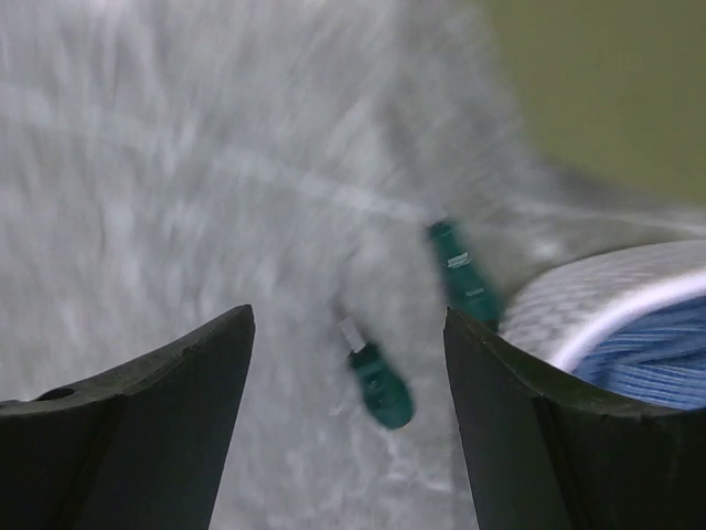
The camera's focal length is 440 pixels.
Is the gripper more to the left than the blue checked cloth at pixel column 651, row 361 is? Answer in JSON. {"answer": true}
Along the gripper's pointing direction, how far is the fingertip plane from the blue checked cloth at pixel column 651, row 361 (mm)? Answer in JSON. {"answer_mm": 61}
